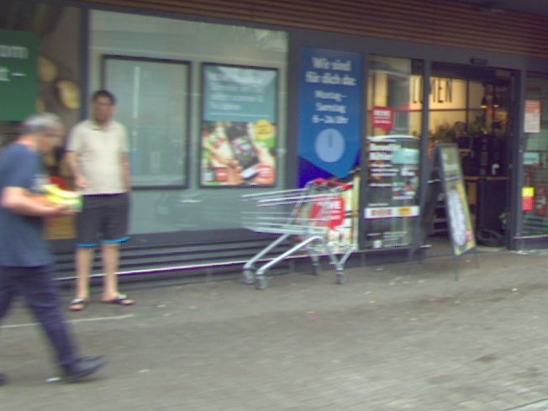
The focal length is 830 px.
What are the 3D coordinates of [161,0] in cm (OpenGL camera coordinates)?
(-105, 192, -833)

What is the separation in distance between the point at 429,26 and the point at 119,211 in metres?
4.46

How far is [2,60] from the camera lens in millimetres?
7718

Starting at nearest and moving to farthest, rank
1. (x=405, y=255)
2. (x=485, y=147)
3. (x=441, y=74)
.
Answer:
(x=405, y=255), (x=441, y=74), (x=485, y=147)

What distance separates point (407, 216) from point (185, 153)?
3.12 m

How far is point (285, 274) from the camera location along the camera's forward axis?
9.04 m

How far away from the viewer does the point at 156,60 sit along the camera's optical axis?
8.36m

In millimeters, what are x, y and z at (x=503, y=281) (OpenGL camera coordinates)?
(2499, -806, -8864)

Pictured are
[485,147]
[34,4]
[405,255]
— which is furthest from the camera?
[485,147]

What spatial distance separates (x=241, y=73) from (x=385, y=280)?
2.58 m

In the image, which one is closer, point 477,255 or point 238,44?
point 238,44

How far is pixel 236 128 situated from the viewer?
8.82 metres

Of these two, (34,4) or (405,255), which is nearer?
(34,4)

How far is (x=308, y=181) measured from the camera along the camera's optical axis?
923cm

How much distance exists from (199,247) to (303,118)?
177cm

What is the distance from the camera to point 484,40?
10.4 meters

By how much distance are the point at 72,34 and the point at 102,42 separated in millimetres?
260

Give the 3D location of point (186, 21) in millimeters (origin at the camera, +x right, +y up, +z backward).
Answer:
(-843, 1770, -8545)

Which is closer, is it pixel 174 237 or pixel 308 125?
pixel 174 237

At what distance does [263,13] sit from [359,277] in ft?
9.44

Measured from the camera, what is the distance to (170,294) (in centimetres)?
815

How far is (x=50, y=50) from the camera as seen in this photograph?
26.0 ft

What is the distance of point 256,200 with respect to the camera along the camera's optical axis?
8.42 metres
